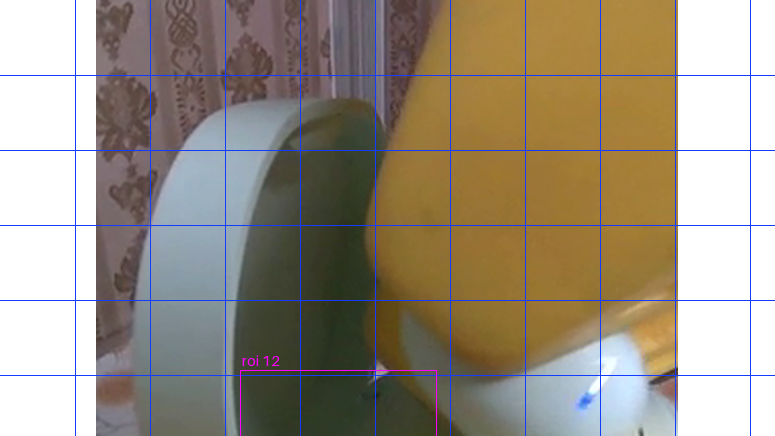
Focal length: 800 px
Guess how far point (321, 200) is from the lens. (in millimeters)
95

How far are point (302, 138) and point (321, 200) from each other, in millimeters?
15

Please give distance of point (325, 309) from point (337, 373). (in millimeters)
8

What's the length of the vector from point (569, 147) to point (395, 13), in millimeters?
811

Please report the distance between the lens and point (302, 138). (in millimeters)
81

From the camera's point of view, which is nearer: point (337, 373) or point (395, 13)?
point (337, 373)

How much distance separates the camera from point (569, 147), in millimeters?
48

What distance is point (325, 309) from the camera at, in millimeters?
100

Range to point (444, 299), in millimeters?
54

